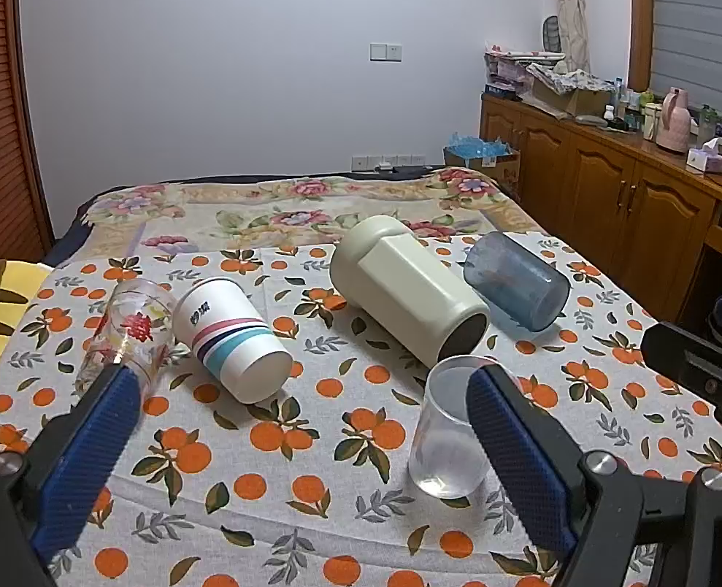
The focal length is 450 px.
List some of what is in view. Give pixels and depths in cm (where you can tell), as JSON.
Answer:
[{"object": "floral bedspread", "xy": [295, 206], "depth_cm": 131.4}, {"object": "cream tumbler", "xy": [403, 298], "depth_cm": 35.1}, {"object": "blue translucent cup", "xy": [516, 288], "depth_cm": 40.7}, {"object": "white striped paper cup", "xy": [229, 337], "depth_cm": 30.3}, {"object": "clear plastic cup", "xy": [447, 430]}, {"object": "wooden cabinet", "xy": [636, 193], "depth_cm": 137.5}]

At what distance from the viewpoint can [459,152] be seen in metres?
2.03

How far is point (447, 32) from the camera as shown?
2047 mm

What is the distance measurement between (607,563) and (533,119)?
2162mm

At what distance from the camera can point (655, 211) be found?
1303 mm

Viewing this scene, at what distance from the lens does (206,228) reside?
45.02 inches

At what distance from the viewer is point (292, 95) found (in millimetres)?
2034

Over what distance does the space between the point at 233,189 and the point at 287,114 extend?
87.9cm

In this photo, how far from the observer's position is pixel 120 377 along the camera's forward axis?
10.0 cm

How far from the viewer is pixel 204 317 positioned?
0.32 metres

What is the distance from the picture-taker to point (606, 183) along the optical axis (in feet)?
4.99

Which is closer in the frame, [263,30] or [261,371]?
[261,371]

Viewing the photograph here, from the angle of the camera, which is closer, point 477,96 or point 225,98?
point 225,98

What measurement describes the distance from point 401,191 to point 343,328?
1.14 metres

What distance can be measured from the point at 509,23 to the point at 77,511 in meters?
2.69

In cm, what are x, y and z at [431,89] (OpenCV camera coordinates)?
(39.8, -107.2, 219.8)

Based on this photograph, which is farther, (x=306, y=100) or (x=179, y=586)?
(x=306, y=100)

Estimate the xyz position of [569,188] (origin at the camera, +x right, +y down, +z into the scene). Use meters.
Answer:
(0.903, -0.423, 1.732)
